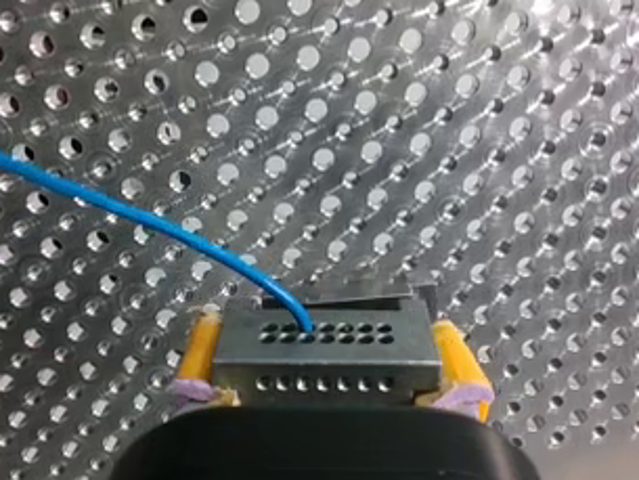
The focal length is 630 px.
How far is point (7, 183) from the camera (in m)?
0.261
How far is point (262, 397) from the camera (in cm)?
12.5
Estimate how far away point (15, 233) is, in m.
0.268
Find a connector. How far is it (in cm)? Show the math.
Position in the image: (327, 344)
Edges: (207, 362), (434, 343)
Size in pixels = sqrt((434 - 207)^2 + (362 - 343)^2) = 228 px
Real size ≈ 4.4 cm
Distance from the camera = focal length * real size / size in pixels = 630 * 4.4 / 228 = 12.2 cm
